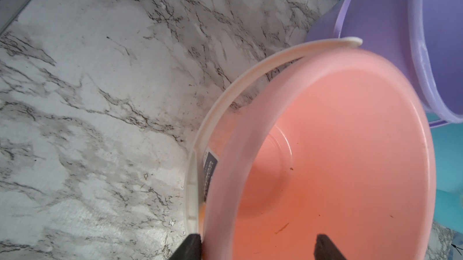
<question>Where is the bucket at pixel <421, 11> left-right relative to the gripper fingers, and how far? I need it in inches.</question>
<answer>It comes to 5.5in to the right.</answer>
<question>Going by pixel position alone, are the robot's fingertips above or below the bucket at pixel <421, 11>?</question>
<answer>In the shot, the robot's fingertips are below the bucket at pixel <421, 11>.</answer>
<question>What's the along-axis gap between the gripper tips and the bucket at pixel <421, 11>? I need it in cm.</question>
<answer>12.7cm in the pointing direction.</answer>
